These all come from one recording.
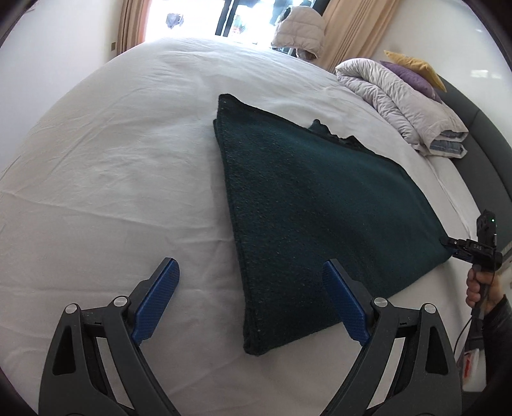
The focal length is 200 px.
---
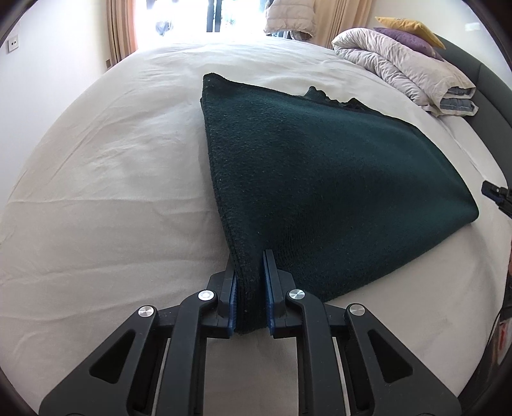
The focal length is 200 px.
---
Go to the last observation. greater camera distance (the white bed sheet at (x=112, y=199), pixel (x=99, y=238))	the white bed sheet at (x=112, y=199)
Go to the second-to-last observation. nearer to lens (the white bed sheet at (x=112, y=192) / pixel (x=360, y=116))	the white bed sheet at (x=112, y=192)
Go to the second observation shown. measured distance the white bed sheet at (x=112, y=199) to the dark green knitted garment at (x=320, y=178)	17.4 centimetres
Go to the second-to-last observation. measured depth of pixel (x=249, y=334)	10.9 centimetres
